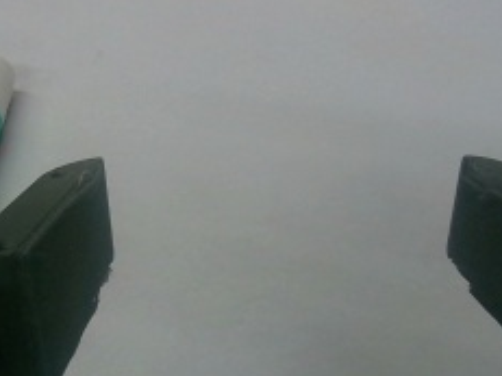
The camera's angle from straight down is 32 degrees.
